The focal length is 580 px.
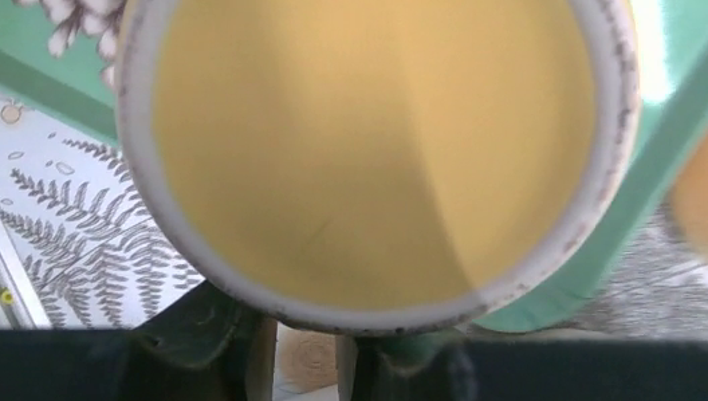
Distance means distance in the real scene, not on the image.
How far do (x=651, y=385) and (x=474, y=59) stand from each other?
0.134ft

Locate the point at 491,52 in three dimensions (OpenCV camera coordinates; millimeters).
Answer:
(15, -17, 65)

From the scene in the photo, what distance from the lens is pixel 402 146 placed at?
0.068m

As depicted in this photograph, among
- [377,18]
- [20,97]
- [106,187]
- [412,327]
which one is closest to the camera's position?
[377,18]

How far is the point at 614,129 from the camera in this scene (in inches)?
2.88

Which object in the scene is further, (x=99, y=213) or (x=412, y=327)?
(x=99, y=213)

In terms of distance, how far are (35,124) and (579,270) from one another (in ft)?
0.879

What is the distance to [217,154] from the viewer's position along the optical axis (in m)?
0.069

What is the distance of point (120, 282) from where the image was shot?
0.276 meters

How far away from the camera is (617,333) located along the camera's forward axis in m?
0.324

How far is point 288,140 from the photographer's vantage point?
0.220 feet

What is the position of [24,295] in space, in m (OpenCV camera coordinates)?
(-0.167, 0.048, 0.284)

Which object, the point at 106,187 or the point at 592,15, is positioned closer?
the point at 592,15

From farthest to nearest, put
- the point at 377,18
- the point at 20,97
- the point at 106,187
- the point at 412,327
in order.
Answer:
the point at 106,187
the point at 20,97
the point at 412,327
the point at 377,18

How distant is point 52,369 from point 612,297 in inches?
12.82

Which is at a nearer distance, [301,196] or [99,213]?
[301,196]

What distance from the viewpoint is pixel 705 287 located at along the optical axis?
1.062ft

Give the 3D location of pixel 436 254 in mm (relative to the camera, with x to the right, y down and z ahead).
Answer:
(10, 7, 76)

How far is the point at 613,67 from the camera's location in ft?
0.231

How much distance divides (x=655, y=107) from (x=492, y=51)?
0.841 ft

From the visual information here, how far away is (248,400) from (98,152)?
0.701ft

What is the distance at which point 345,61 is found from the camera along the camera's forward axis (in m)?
0.063

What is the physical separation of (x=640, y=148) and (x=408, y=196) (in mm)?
257
